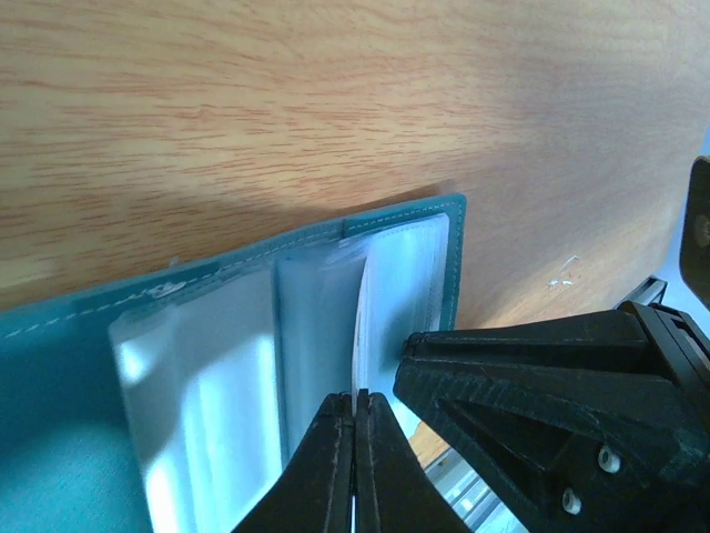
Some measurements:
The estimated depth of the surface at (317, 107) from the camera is 11 centimeters.
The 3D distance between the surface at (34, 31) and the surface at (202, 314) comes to 6 centimeters.
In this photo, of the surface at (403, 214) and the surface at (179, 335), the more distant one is the surface at (403, 214).
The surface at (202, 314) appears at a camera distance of 10 centimeters.
